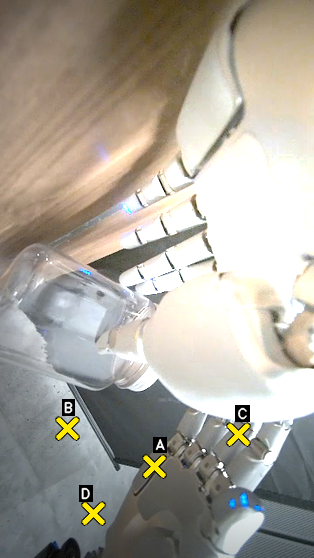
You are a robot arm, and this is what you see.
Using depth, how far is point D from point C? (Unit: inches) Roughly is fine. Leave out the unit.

46

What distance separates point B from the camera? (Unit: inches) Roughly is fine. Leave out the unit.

35

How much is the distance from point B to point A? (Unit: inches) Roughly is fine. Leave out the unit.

36

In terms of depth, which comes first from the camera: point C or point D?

point C

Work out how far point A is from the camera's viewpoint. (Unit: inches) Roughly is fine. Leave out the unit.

8

